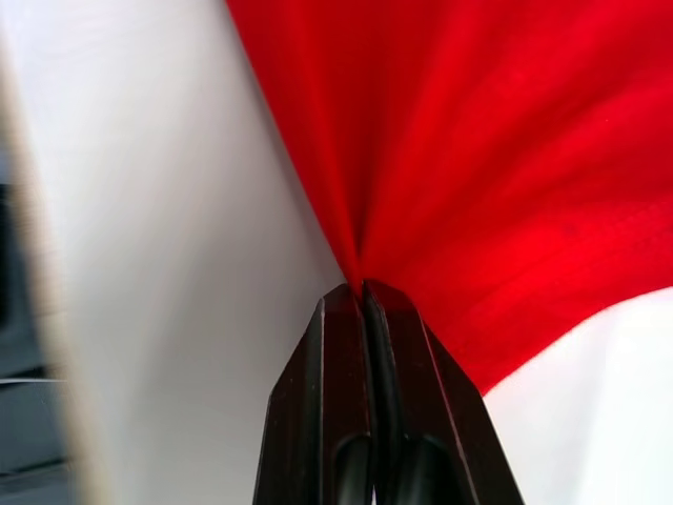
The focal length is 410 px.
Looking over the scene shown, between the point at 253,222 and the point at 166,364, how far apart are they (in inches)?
1.41

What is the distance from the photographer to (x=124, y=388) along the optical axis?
0.281 ft

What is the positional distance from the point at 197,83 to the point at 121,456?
8.4 cm

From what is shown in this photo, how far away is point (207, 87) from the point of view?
3.87 inches

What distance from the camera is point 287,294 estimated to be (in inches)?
3.47

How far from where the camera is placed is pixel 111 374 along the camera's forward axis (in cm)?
8.5

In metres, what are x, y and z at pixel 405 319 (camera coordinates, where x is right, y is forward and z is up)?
(0.013, 0.078, -0.013)

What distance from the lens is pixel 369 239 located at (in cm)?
9.7

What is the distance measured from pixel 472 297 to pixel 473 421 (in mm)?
47

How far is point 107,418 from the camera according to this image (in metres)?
0.085

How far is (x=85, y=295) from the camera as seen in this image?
0.084 meters

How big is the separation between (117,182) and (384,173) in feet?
0.205

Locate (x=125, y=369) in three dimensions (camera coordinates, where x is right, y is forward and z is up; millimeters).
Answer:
(-44, 86, -26)

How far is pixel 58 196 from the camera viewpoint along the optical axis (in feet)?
0.310

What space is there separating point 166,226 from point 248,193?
2.1 cm

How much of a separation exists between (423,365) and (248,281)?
0.043 meters

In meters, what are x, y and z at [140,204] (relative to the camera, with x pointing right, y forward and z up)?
(-0.046, 0.097, 0.010)

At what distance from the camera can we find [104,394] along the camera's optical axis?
8.5 centimetres
